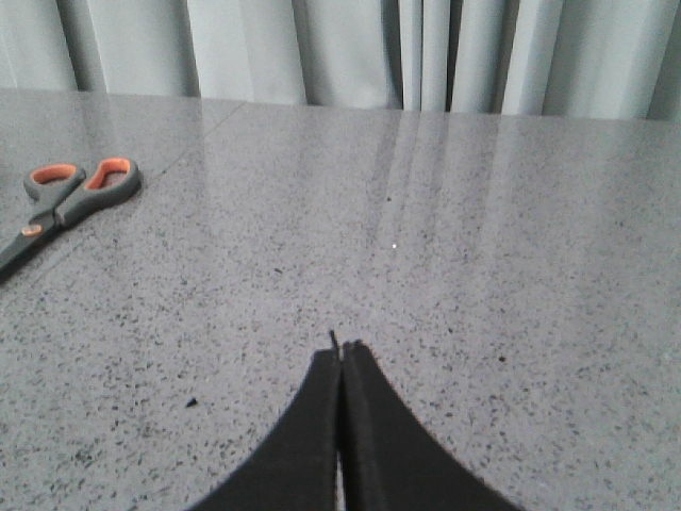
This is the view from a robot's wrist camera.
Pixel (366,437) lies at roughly 8 centimetres from the camera.
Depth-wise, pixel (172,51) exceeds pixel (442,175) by 21 centimetres.
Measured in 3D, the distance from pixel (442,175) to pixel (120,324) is 27 centimetres.
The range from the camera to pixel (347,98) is 66 centimetres.
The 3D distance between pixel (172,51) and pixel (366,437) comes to 65 centimetres.
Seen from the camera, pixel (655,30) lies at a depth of 54 centimetres.
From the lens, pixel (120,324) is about 25 centimetres away.
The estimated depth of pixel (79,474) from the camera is 18 centimetres.
